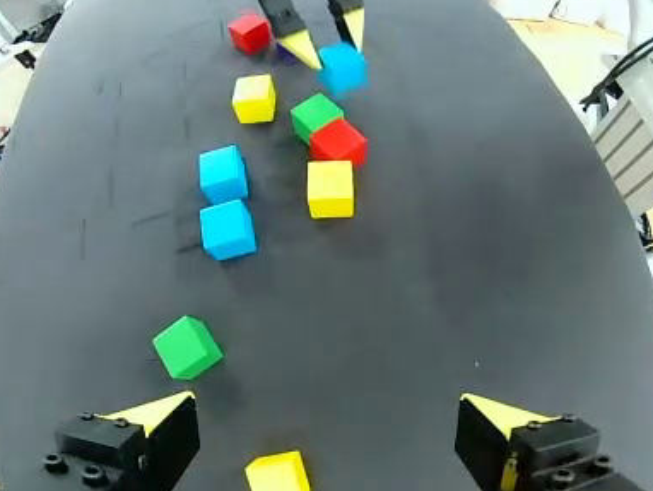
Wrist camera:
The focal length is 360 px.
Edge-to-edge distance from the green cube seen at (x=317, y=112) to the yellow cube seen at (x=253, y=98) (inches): 1.0in
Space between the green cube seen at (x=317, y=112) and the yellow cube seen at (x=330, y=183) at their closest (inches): 1.2in
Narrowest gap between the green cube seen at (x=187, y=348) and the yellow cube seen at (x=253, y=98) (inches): 6.7in
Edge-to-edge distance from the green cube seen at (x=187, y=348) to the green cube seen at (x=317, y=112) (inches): 6.0in
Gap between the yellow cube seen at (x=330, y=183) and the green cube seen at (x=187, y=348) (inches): 4.2in
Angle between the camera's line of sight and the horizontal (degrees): 69°
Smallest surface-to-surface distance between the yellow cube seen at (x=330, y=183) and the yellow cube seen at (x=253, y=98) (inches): 3.0in
